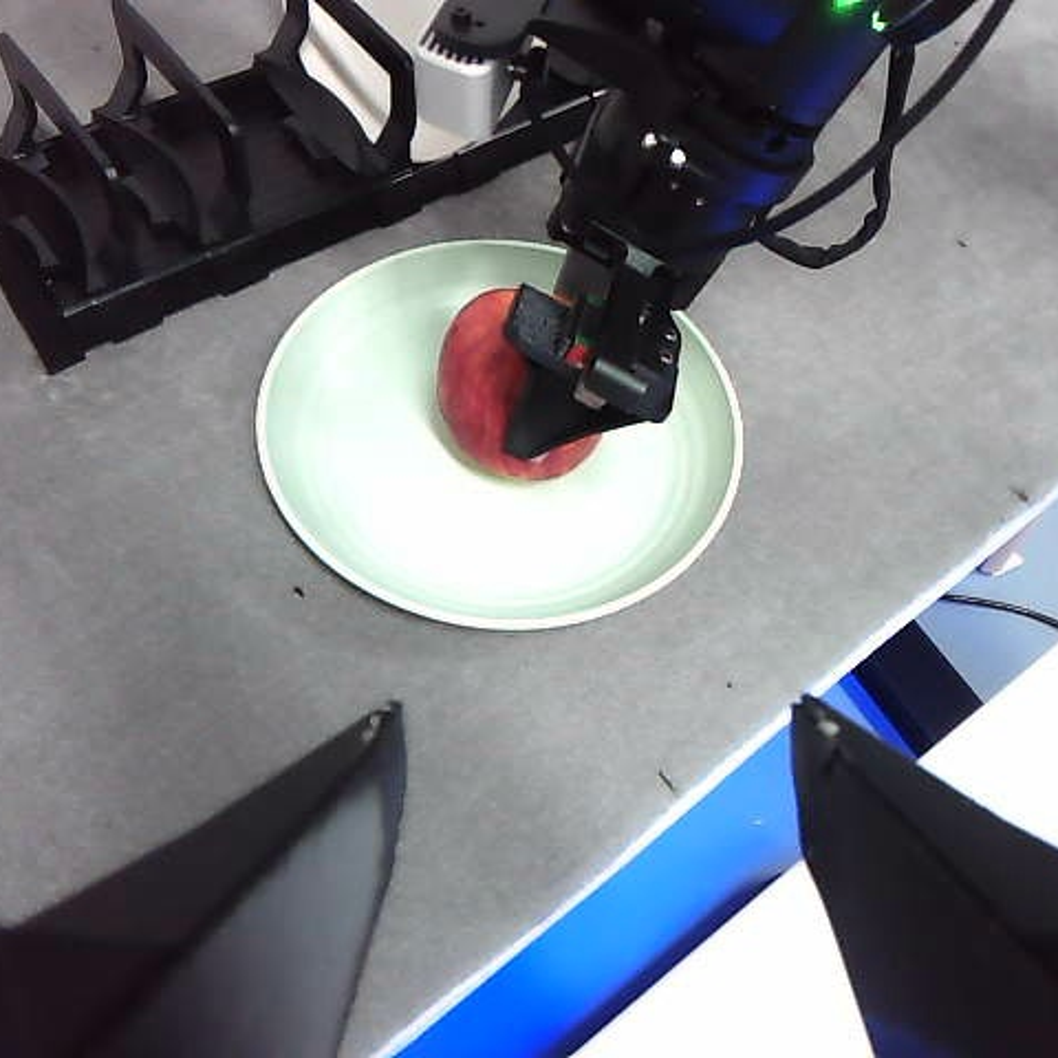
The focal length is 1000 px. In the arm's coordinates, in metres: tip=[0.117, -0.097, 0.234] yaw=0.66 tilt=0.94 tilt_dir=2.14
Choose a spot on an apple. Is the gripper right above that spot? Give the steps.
Apple: pixel (486, 386)
Spot straight below the gripper: (520, 1001)
Error right in the image ~ -0.023 m
Error up in the image ~ 0.200 m
Image right, in the arm's axes = (cos(yaw), sin(yaw)) = (cos(0.66), sin(0.66)) = (0.790, 0.613)
Image up, in the arm's axes = (-sin(yaw), cos(yaw)) = (-0.613, 0.790)
Move = error right * image right + error up * image up = -0.023 * (0.790, 0.613) + 0.200 * (-0.613, 0.790) = (-0.141, 0.144) m
New position = tip + move = (0.117, -0.097) + (-0.141, 0.144) = (-0.024, 0.047) m
Distance to move = sqrt((-0.141)**2 + 0.144**2) = 0.202 m
Lined up (within 0.02 m)? 0.202 >= 0.02, so no
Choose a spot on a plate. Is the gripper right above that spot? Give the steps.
Plate: pixel (430, 552)
Spot straight below the gripper: (520, 1001)
Error right in the image ~ -0.042 m
Error up in the image ~ 0.162 m
Image right, in the arm's axes = (cos(yaw), sin(yaw)) = (cos(0.66), sin(0.66)) = (0.790, 0.613)
Image up, in the arm's axes = (-sin(yaw), cos(yaw)) = (-0.613, 0.790)
Move = error right * image right + error up * image up = -0.042 * (0.790, 0.613) + 0.162 * (-0.613, 0.790) = (-0.132, 0.102) m
New position = tip + move = (0.117, -0.097) + (-0.132, 0.102) = (-0.015, 0.005) m
Distance to move = sqrt((-0.132)**2 + 0.102**2) = 0.167 m
Lined up (within 0.02 m)? 0.167 >= 0.02, so no
